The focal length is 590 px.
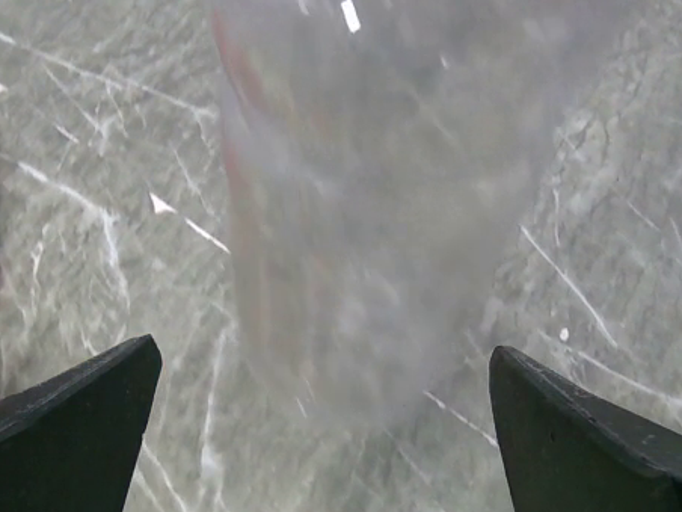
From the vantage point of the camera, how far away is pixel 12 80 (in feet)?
1.651

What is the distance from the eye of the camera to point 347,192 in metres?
0.433

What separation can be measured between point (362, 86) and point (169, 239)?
0.193 meters

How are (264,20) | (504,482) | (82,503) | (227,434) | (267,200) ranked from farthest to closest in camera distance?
(264,20) > (267,200) > (227,434) > (504,482) > (82,503)

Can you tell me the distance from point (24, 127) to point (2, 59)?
0.274 ft

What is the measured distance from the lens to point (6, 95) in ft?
1.627

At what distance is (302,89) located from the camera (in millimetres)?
480

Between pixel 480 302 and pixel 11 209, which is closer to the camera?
pixel 480 302

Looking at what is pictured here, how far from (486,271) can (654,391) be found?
0.127 meters

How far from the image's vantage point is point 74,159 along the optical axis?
46.1 centimetres

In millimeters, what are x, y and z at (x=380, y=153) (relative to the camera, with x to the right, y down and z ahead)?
(30, -76, 447)

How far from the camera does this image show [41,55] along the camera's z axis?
51.5 cm

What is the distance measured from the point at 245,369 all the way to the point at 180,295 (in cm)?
7.2

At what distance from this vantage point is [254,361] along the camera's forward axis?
14.89 inches

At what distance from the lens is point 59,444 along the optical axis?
9.7cm

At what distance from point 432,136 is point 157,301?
0.234 meters

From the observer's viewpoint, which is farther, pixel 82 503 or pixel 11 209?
pixel 11 209

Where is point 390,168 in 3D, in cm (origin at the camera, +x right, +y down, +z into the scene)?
(3.6, -6.4, 44.0)

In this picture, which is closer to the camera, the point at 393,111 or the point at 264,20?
the point at 393,111

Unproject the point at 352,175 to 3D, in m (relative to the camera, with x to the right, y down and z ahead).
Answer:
(0.008, -0.059, 0.439)

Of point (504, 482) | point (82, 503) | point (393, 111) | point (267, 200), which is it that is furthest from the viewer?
point (393, 111)

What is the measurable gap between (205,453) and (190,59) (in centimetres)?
32.3

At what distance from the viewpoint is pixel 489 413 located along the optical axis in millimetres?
355
